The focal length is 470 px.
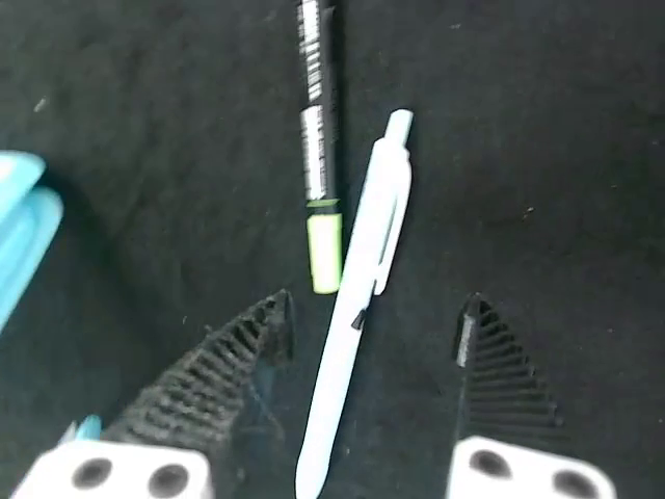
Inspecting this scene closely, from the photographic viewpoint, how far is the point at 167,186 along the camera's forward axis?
6.44 inches

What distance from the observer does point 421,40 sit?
0.489 feet

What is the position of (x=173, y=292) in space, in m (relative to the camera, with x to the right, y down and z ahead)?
(-0.061, 0.015, 0.169)

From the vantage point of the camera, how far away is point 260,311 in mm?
117

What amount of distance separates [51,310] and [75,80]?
0.273ft

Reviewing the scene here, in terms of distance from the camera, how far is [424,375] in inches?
6.48

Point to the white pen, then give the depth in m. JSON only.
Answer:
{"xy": [365, 269], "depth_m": 0.152}

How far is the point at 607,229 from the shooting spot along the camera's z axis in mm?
151

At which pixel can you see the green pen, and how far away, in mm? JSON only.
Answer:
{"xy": [317, 135], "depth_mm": 149}

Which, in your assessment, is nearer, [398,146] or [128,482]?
[128,482]

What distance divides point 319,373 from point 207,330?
0.044 meters

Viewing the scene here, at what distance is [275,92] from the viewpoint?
155mm

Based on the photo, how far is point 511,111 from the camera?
0.149 metres

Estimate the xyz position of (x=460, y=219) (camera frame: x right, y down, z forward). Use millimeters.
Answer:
(40, -10, 156)

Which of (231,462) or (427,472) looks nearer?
(231,462)

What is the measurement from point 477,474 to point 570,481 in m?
0.015

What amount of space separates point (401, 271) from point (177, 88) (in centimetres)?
9.8

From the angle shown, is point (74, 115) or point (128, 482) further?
point (74, 115)

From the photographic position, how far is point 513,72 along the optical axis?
14.8 centimetres
